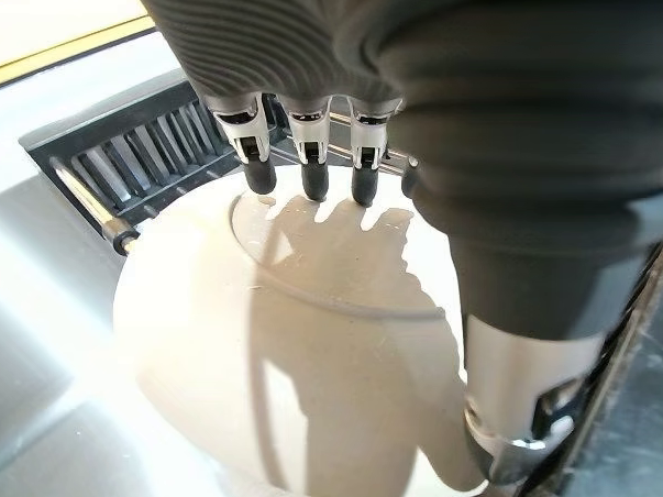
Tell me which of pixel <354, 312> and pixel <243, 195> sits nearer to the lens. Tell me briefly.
Pixel <354, 312>, by the look of it.

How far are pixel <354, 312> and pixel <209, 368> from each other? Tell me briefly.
The distance is about 5.2 centimetres.

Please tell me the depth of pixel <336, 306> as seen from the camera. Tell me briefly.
Maybe 12.5 centimetres.

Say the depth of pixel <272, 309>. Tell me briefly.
Around 12.4 centimetres.

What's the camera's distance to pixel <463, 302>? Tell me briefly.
Estimated at 7.1 centimetres.

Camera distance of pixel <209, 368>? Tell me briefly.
That's 11.0 centimetres.

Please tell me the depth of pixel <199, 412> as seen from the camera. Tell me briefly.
Roughly 10.3 centimetres from the viewpoint.

